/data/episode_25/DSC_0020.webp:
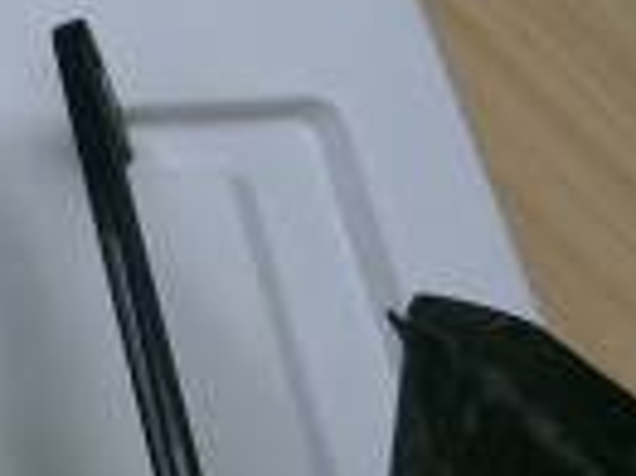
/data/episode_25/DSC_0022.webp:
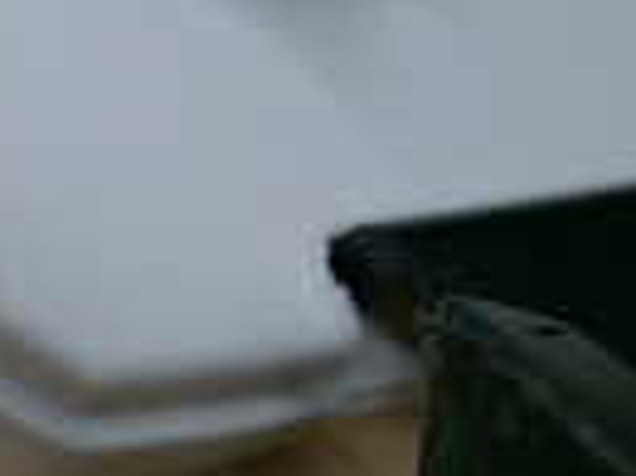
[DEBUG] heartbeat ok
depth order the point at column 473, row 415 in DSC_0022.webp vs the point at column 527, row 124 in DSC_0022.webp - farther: The point at column 527, row 124 in DSC_0022.webp.
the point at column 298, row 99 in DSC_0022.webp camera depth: 17 cm.
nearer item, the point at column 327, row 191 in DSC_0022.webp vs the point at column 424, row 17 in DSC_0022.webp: The point at column 327, row 191 in DSC_0022.webp.
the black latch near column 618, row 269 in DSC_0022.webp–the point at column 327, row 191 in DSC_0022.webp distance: 4 cm.
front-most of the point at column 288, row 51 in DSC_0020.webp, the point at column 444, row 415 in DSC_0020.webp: The point at column 444, row 415 in DSC_0020.webp.
